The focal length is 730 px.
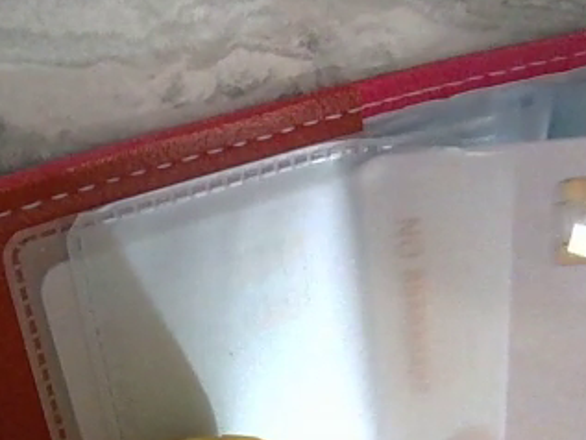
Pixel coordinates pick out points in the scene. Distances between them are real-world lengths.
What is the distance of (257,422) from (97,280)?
0.098ft

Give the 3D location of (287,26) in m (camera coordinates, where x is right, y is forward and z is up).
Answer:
(-0.001, 0.082, 0.022)

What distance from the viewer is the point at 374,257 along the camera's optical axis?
92 millimetres

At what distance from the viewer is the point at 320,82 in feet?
0.283

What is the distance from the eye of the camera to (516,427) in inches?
4.11

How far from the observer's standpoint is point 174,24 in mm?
76

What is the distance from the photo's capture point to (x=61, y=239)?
7.5 cm

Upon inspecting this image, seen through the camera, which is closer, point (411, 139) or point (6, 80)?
point (6, 80)

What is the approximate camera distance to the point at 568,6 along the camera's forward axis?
0.098 m

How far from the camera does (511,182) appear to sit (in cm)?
9.3

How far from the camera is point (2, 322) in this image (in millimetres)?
75

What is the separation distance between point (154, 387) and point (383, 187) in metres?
0.037

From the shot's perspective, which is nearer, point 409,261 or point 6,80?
point 6,80

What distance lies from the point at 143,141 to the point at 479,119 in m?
0.043

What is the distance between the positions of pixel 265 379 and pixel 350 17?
1.78 inches

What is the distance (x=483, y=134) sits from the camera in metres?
0.095

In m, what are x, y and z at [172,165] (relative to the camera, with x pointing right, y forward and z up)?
(-0.013, 0.078, 0.006)

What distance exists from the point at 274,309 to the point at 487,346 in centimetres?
3.0

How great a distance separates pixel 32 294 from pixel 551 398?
2.76 inches

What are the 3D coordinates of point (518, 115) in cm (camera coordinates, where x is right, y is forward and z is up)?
(2.9, 9.6, 1.3)

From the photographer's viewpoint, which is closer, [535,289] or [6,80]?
[6,80]
